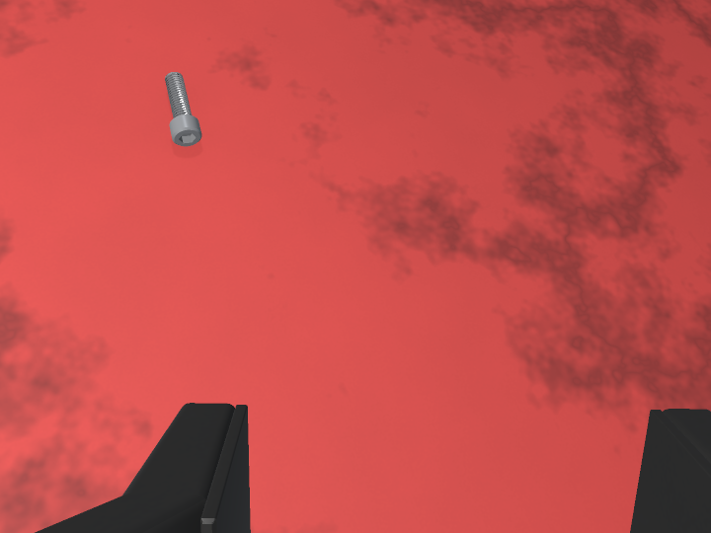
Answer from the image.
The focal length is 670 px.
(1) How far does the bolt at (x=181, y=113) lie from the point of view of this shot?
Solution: The camera is 0.213 metres from the bolt at (x=181, y=113).
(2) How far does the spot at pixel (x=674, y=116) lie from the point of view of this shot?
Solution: The camera is 0.270 metres from the spot at pixel (x=674, y=116).
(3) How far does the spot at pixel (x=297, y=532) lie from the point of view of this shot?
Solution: The camera is 0.168 metres from the spot at pixel (x=297, y=532).
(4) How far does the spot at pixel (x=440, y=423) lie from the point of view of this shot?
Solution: The camera is 0.189 metres from the spot at pixel (x=440, y=423).
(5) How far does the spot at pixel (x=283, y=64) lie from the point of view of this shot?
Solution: The camera is 0.241 metres from the spot at pixel (x=283, y=64).
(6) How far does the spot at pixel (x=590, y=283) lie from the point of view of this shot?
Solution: The camera is 0.222 metres from the spot at pixel (x=590, y=283).
